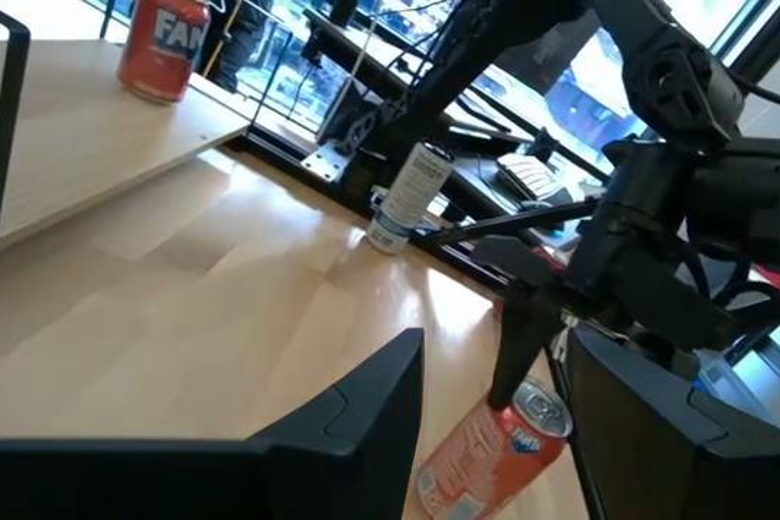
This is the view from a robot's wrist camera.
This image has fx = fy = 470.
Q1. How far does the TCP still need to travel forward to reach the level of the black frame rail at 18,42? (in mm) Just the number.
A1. 144

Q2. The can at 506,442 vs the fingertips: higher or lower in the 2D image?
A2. lower

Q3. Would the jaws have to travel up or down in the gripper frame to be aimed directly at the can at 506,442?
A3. down

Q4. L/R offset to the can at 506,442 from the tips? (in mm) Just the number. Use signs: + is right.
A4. 25

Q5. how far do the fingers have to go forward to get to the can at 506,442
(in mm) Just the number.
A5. 147

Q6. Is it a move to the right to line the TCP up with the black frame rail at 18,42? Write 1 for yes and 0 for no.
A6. 0

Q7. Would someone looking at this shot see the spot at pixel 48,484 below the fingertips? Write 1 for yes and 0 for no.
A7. 1

